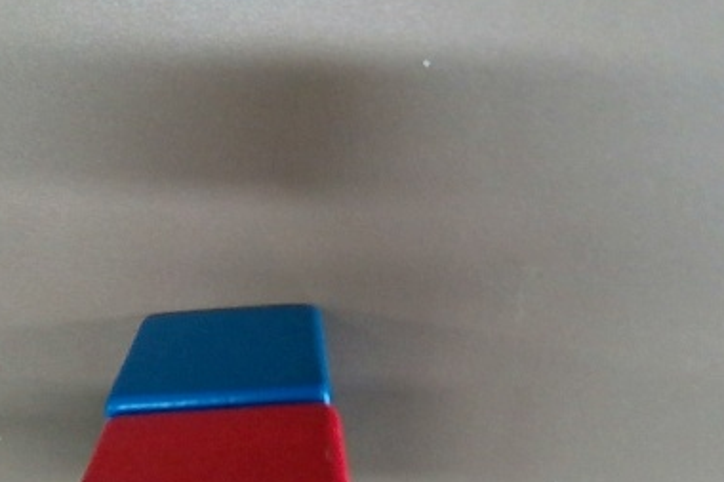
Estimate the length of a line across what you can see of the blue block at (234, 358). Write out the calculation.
True span ≈ 4.9 cm
Endpoints: (123, 366), (326, 352)
Apparent span = √((326 − 123)² + (366 − 352)²) = 203 px
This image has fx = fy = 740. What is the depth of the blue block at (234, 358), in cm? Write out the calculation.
Distance from the camera = focal length × true span ÷ apparent span = 740 × 4.9 ÷ 203 = 17.9 cm
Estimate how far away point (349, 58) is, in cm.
18.1
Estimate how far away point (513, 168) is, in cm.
19.1
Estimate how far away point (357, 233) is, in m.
0.20
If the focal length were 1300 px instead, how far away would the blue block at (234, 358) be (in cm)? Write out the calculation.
Distance from the camera = focal length × true span ÷ apparent span = 1300 × 4.9 ÷ 203 = 31.4 cm
